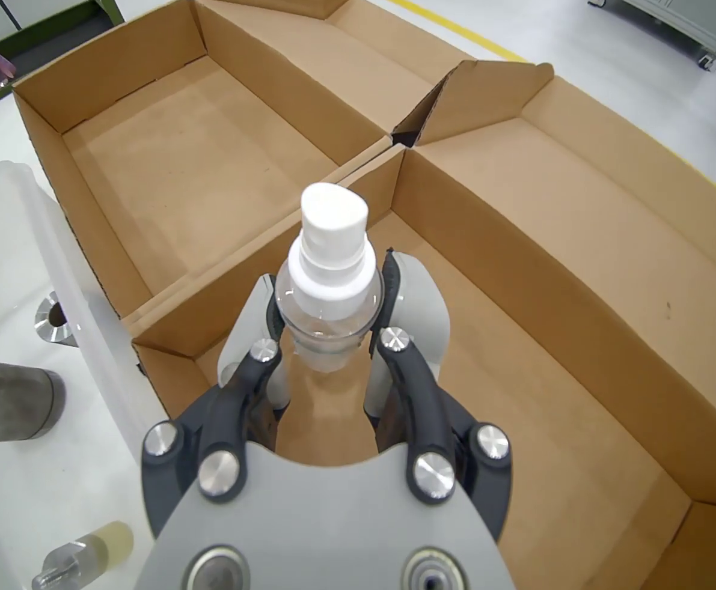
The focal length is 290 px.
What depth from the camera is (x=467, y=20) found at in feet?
4.876

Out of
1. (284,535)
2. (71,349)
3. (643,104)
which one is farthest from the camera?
(643,104)

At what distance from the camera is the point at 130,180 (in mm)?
256

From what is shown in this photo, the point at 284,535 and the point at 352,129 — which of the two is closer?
the point at 284,535

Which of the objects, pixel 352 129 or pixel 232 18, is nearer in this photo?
pixel 352 129

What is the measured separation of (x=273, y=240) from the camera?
0.169m

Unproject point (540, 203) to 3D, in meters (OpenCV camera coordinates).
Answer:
(0.127, -0.063, 0.198)

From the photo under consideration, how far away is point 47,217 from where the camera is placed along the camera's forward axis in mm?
139

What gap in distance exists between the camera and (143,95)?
0.297m

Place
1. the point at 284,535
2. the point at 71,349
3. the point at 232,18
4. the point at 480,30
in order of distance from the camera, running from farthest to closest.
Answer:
1. the point at 480,30
2. the point at 232,18
3. the point at 71,349
4. the point at 284,535

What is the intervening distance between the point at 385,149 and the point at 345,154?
0.217 feet

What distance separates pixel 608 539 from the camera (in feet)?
0.588

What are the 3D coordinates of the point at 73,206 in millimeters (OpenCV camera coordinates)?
(-214, -65, 190)

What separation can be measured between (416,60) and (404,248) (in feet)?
0.954

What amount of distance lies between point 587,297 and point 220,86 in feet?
1.330

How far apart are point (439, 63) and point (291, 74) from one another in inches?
8.71

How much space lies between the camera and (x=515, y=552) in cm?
17.6

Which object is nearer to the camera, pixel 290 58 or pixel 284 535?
pixel 284 535

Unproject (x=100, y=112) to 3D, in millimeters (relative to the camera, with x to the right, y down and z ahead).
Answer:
(-301, -212, 286)

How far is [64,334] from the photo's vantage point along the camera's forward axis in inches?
6.41

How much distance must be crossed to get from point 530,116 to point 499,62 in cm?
12.2

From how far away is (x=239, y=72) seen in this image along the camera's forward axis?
295 mm

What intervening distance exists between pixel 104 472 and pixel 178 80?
40.3cm
